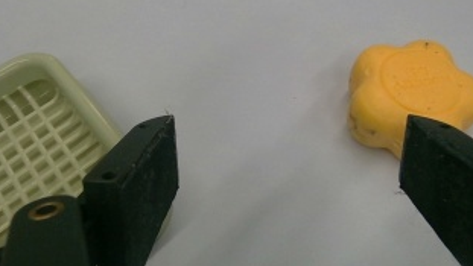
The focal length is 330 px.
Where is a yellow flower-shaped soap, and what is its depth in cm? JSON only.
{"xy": [406, 79], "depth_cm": 15.5}
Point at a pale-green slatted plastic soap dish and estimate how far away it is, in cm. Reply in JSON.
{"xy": [25, 134], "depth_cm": 17.2}
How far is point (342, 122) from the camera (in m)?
0.185
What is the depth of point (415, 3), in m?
0.230
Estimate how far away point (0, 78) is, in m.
0.176
